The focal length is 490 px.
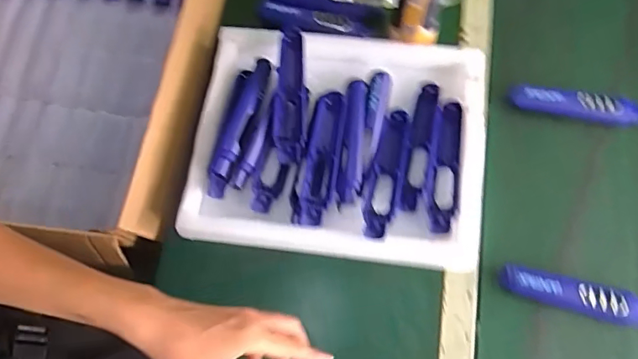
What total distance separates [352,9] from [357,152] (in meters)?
0.221

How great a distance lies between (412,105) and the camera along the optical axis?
0.644 m

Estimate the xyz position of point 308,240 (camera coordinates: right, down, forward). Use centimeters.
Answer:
(-1.3, 7.3, 59.3)

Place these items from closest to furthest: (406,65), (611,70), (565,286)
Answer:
(565,286) < (406,65) < (611,70)

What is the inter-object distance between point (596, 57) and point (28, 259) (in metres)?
0.767

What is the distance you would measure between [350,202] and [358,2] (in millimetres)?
298

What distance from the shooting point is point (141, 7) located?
0.761 m

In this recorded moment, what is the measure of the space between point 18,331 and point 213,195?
249 mm

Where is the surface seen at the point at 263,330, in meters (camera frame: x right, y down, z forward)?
(-0.047, 0.127, 0.415)

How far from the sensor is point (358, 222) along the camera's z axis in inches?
23.05

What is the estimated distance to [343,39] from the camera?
0.661m

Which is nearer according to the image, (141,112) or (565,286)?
(565,286)

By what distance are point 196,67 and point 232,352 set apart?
0.429 m

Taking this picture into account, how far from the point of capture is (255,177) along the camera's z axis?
607 mm

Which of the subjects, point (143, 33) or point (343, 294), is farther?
point (143, 33)

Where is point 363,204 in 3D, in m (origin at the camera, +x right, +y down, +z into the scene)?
(0.054, 0.030, 0.593)

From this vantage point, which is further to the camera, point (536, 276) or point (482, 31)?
point (482, 31)

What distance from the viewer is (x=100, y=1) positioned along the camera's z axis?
78.1cm

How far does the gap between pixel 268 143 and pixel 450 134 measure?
23.1cm

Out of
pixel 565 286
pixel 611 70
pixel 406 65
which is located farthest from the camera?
pixel 611 70

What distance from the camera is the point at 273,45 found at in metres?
0.659

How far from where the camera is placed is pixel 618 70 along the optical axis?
72.1 cm

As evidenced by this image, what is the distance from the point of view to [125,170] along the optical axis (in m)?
0.684
